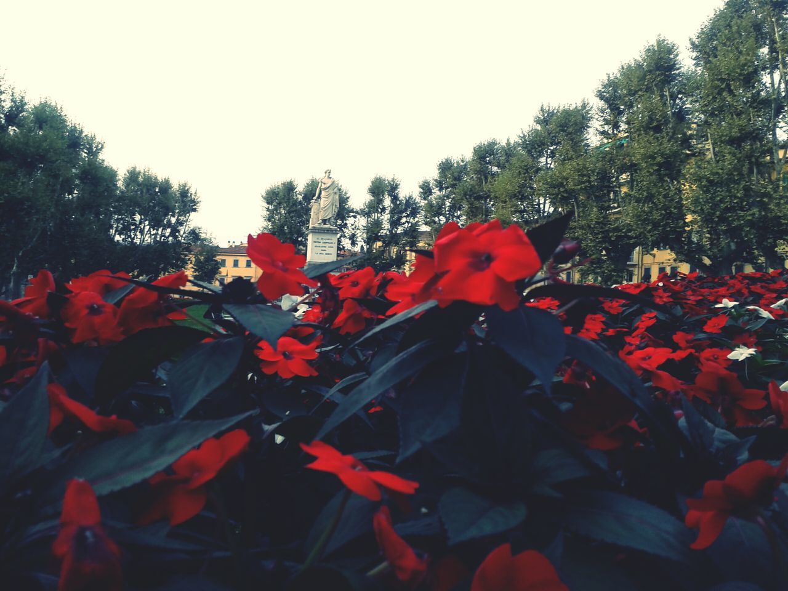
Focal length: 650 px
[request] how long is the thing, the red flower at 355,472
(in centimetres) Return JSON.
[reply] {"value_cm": 5.1}
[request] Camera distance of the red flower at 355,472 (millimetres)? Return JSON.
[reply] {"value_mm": 278}
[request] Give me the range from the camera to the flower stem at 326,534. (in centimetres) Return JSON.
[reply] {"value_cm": 29.1}
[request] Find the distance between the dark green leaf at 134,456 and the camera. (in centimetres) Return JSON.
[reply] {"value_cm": 28.6}
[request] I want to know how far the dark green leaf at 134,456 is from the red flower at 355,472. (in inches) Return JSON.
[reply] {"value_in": 3.9}
